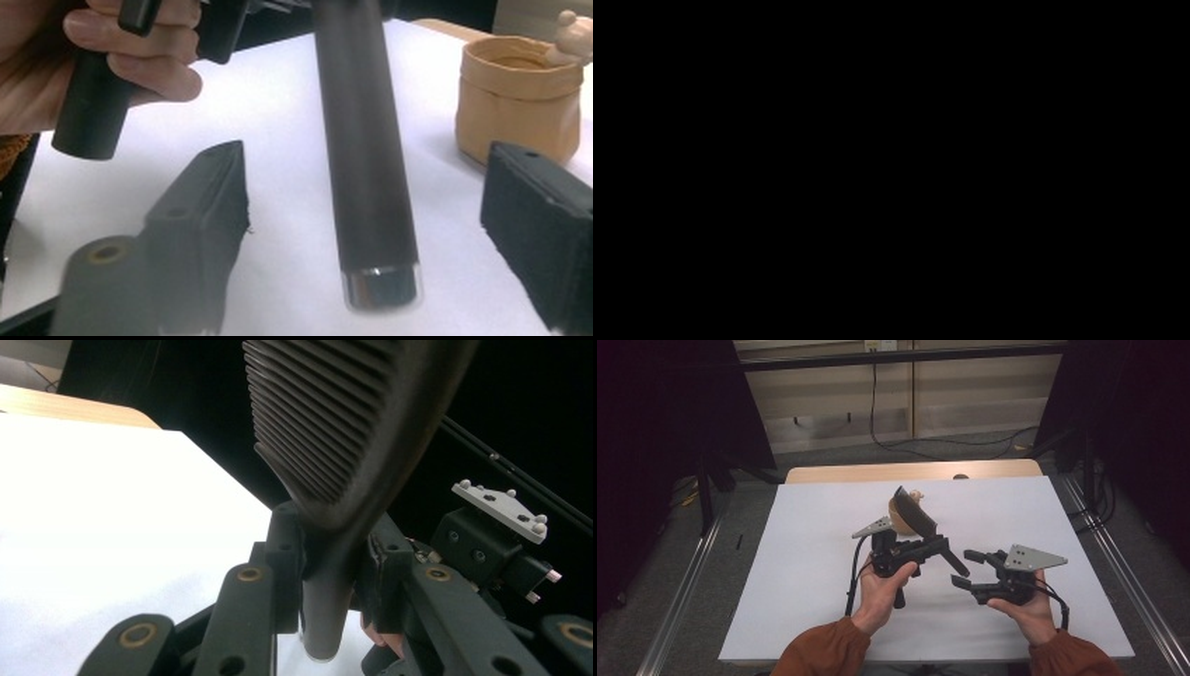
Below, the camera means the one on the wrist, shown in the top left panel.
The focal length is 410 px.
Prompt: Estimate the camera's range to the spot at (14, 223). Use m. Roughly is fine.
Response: From the viewpoint of this photo, the spot at (14, 223) is 0.31 metres away.

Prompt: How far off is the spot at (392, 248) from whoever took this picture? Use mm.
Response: The camera sees the spot at (392, 248) at a depth of 92 millimetres.

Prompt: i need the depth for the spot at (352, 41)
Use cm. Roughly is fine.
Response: The spot at (352, 41) lies at roughly 10 centimetres from the camera.

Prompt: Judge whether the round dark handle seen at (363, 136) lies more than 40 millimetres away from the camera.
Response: yes

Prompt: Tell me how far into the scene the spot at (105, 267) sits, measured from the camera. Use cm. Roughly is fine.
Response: The range from the camera to the spot at (105, 267) is 6 centimetres.

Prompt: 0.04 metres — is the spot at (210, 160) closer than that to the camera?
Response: no

